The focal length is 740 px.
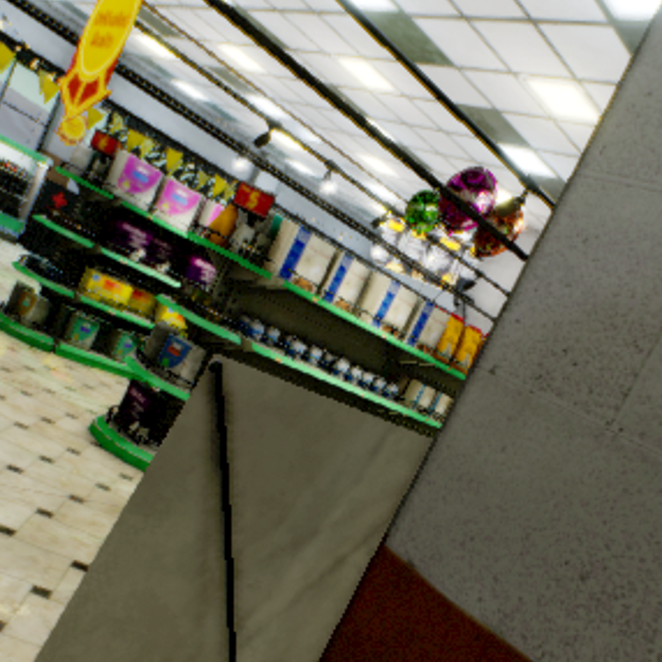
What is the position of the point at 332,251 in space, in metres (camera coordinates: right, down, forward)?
(0.04, -0.65, 6.80)

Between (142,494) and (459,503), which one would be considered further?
(142,494)

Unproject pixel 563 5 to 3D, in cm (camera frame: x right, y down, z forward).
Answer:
(198, -265, 661)

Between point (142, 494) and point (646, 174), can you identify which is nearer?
point (646, 174)

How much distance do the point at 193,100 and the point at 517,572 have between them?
20.3 metres

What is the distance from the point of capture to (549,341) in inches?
40.8

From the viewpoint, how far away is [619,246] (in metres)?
1.01

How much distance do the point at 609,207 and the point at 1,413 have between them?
19.2 ft

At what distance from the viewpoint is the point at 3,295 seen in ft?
36.8

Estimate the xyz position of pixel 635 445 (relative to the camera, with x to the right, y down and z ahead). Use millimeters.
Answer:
(383, 145, 888)

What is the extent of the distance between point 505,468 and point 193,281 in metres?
8.95

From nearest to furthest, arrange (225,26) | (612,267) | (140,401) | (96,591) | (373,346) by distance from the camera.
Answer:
(612,267)
(96,591)
(140,401)
(373,346)
(225,26)

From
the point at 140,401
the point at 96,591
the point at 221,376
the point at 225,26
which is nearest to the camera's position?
the point at 221,376

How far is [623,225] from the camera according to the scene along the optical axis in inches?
40.1

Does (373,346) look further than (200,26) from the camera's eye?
No

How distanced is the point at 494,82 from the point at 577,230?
27.4 ft

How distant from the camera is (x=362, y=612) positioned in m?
1.10

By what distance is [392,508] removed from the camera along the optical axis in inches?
76.0

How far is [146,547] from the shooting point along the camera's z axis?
5.17 feet

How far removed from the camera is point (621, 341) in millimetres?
956

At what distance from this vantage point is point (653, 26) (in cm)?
110

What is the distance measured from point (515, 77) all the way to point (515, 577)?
827 cm

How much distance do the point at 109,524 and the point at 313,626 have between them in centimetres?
315
